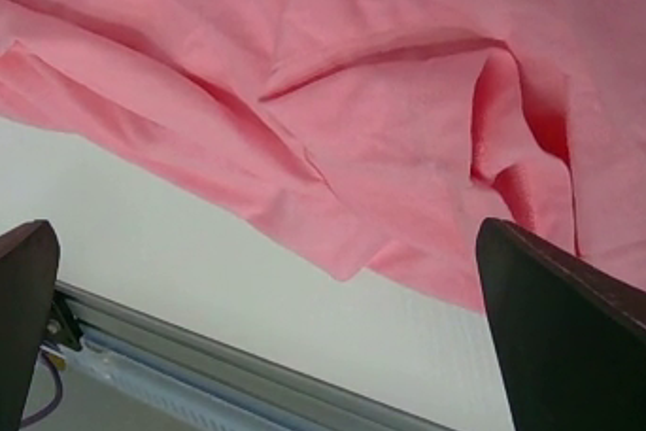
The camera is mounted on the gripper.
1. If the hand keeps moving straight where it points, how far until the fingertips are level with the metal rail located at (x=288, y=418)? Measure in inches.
4.0 in.
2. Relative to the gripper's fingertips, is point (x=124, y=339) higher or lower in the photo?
Lower.
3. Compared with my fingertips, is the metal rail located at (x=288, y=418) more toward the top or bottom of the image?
Bottom.
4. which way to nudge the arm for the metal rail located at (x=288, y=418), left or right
Right.
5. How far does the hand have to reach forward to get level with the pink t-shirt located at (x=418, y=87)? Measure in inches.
3.4 in.
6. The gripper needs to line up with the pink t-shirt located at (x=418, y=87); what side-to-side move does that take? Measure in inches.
Right 1.9 in.
